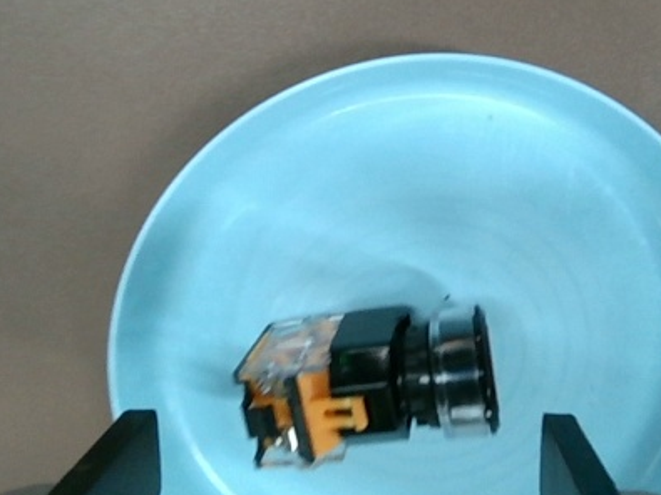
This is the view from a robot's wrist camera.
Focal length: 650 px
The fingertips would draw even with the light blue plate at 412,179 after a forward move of 3 cm.
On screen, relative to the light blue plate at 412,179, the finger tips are lower.
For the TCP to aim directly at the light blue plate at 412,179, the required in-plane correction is 2 cm right and 7 cm up.
